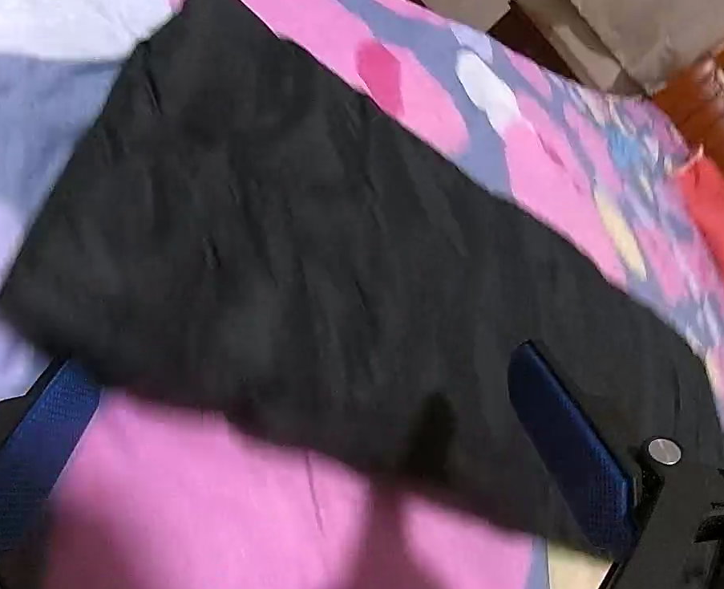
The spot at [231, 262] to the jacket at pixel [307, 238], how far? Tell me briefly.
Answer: Just about 0.026 meters.
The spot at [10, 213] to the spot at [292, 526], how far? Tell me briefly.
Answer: Just about 0.098 meters.
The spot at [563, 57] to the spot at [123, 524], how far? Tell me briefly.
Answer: Just about 1.727 meters.
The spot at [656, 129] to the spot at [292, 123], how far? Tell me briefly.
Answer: Just about 1.611 meters.
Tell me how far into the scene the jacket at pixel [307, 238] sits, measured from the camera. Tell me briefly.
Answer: Around 0.134 meters.
